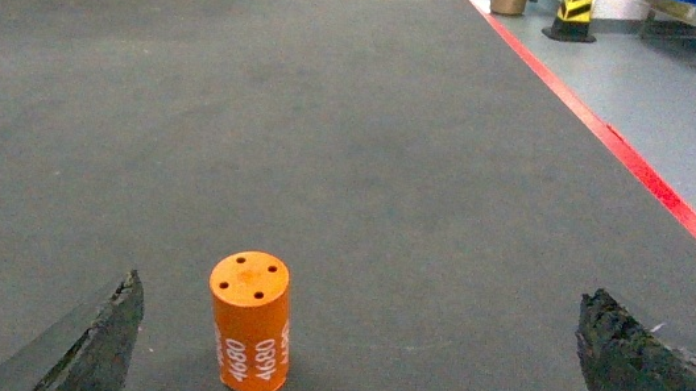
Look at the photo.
[request] need to line up on the orange cap at (251, 321), how much each way
Measure in centimeters. Roughly is fine. Return JSON. Use signs: + is right and up.
[reply] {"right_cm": -4, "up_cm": -15}
[request] I'd like the distance from the camera to the orange cap at (251, 321). Measure in centimeters. Roughly is fine. Return JSON.
[reply] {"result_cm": 29}
